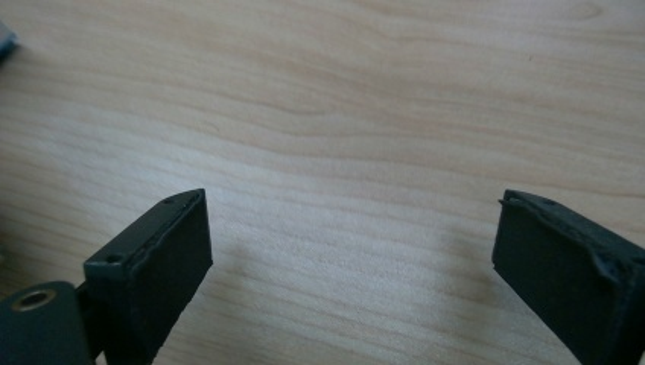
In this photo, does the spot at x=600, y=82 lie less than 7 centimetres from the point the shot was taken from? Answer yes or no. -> No
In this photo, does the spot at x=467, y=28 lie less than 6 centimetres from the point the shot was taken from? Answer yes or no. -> No
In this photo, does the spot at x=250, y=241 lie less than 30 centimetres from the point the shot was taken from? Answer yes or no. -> Yes
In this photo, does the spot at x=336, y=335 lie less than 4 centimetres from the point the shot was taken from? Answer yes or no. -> No
